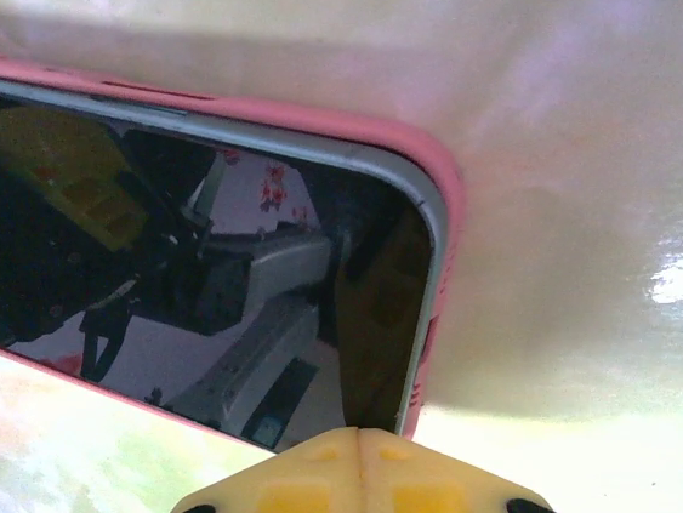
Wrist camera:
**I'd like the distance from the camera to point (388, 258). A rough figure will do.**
I'd say 8 centimetres.

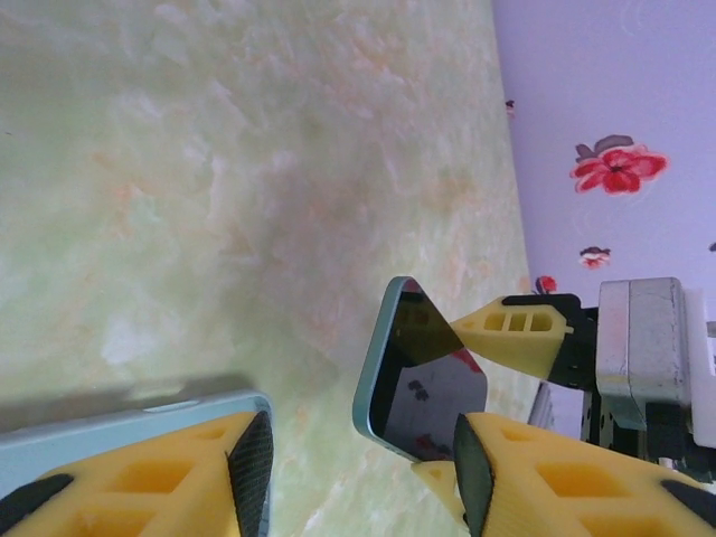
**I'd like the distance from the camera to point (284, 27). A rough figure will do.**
I'd say 24 centimetres.

